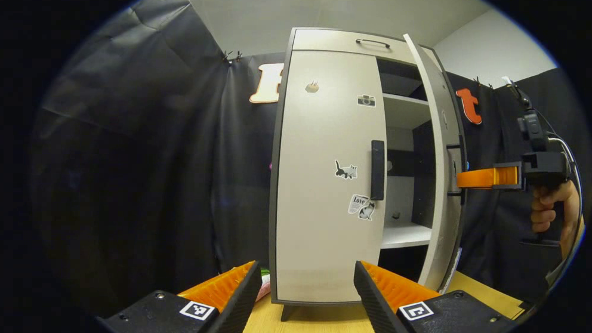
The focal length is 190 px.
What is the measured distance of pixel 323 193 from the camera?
40.1 centimetres

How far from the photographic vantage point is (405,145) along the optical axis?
67.5 cm

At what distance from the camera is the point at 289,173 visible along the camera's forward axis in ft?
1.347

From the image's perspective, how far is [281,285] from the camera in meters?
0.387

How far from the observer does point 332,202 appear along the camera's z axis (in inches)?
15.67

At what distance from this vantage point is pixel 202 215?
0.768m

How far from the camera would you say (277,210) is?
0.406 meters

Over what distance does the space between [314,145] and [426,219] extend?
51.2 centimetres

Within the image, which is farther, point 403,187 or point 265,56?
point 265,56

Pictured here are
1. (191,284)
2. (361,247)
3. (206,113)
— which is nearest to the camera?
(361,247)

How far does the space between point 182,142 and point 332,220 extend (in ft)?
2.047

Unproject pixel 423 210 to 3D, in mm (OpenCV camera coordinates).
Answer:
(464, 177, 566)

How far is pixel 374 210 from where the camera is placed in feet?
1.274

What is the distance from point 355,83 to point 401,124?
338mm

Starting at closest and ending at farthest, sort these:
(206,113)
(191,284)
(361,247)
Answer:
(361,247)
(191,284)
(206,113)

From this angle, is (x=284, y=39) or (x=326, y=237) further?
(x=284, y=39)

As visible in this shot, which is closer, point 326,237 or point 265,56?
point 326,237

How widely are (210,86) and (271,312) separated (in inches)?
42.14

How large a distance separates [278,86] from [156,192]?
0.749 m

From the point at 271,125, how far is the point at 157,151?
1.696 ft

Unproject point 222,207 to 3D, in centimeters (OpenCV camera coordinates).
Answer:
(-35.3, 21.4, 83.9)

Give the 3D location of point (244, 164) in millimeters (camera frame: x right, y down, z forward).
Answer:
(-237, -13, 852)

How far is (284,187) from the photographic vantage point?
408 millimetres
